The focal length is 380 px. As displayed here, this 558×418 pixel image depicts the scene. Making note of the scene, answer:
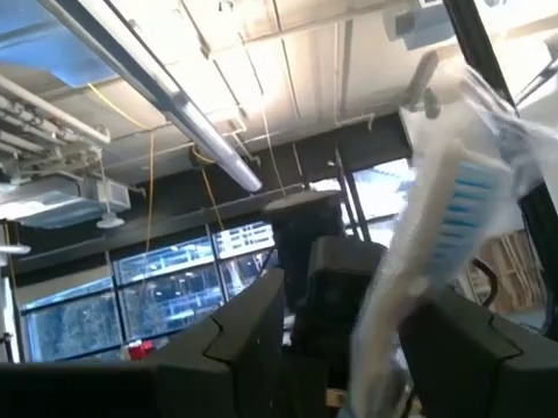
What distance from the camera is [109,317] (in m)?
4.56

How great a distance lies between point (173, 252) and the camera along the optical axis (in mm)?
4626

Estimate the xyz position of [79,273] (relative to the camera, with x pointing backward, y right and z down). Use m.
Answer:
(-4.729, -2.406, 0.783)

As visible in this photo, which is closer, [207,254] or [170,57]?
[170,57]

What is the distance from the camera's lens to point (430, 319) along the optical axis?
0.08m

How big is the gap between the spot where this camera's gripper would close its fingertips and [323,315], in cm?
11.6

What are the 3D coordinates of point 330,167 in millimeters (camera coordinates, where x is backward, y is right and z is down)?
(-4517, 629, -497)

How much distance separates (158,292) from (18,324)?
5.611 ft

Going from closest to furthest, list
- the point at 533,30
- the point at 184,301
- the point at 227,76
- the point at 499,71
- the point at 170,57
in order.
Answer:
the point at 499,71 < the point at 170,57 < the point at 227,76 < the point at 533,30 < the point at 184,301

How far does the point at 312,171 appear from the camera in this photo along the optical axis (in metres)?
4.54

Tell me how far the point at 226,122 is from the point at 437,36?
2088 millimetres

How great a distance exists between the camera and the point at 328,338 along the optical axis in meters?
0.21

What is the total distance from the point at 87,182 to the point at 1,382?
470.2 centimetres

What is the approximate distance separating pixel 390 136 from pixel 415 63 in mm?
967

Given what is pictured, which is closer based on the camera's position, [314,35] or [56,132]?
[314,35]

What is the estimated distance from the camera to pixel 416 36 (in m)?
2.86

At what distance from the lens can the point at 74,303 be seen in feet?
15.25

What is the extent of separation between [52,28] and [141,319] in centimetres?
331.1

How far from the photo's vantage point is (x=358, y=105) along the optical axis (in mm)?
4267

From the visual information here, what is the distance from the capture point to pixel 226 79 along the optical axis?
10.678 feet

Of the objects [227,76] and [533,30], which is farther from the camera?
[533,30]

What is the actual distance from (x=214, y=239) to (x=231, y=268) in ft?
1.34

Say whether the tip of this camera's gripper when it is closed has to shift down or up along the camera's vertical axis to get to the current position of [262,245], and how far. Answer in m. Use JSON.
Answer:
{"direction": "down", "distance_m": 0.416}

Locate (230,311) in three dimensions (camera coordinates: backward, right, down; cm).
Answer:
(-7.7, -1.0, 2.1)

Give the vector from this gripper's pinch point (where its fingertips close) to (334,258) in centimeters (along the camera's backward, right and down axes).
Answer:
(-10.6, 1.3, 0.8)

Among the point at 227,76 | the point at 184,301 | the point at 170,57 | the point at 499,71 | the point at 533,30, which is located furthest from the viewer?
the point at 184,301

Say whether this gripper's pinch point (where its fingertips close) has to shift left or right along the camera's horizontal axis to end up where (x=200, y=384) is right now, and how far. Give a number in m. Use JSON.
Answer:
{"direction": "left", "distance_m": 0.028}
